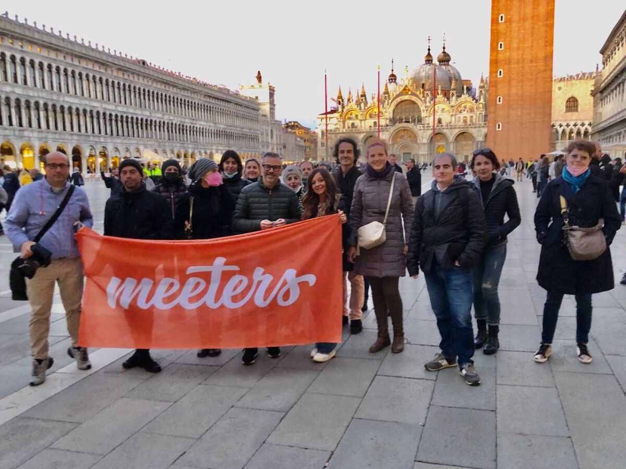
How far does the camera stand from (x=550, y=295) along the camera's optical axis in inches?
175

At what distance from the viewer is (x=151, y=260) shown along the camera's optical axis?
15.2ft

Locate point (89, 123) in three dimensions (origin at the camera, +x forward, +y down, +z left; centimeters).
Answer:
(5638, -1191, 2384)

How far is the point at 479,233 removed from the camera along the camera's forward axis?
405 cm

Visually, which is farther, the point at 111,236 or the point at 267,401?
the point at 111,236

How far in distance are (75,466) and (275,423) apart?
49.0 inches

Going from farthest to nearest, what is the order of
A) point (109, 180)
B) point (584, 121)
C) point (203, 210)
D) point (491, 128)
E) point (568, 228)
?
point (584, 121), point (491, 128), point (109, 180), point (203, 210), point (568, 228)

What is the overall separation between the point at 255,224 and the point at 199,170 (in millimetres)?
766

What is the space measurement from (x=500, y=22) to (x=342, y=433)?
52062 mm

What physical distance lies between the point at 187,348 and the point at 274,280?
0.98 metres

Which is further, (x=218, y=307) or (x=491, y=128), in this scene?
(x=491, y=128)

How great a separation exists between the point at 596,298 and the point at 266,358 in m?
4.18

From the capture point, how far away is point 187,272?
4.62 metres

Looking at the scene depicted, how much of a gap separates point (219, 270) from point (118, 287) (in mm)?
912

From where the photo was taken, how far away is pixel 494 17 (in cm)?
4825

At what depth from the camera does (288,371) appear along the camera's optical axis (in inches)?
179

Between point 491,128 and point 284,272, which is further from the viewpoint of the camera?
point 491,128

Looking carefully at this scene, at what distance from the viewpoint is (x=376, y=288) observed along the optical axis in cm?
486

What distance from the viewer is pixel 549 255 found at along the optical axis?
440cm

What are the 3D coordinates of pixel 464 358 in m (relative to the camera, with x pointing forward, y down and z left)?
(4.21, 0.99, -1.21)

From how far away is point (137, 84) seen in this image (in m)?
65.2

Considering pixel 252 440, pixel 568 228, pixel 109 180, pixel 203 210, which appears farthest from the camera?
pixel 109 180

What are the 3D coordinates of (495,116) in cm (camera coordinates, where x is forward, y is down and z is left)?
(5066, -1135, -1752)
